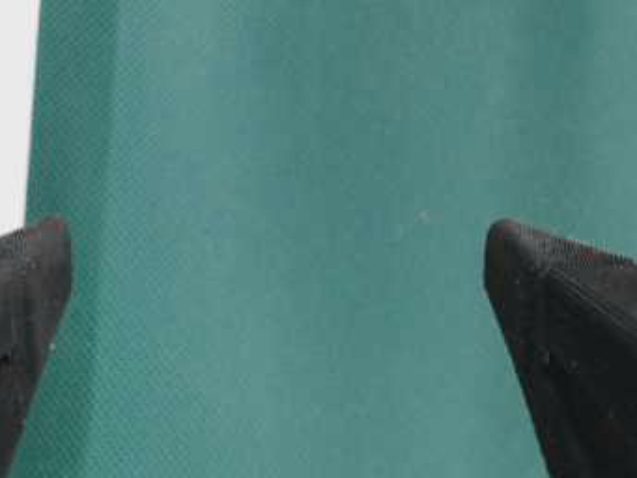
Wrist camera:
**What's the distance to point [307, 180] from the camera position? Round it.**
Roughly 25cm from the viewpoint.

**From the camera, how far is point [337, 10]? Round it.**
Roughly 25cm.

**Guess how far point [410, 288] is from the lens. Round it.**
Maybe 25cm.

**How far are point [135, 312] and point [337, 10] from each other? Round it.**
Close to 8cm.

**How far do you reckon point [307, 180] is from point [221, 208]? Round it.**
Estimated: 2cm.

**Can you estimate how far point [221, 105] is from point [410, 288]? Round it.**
About 5cm.

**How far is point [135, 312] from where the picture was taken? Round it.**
It's about 24cm away.

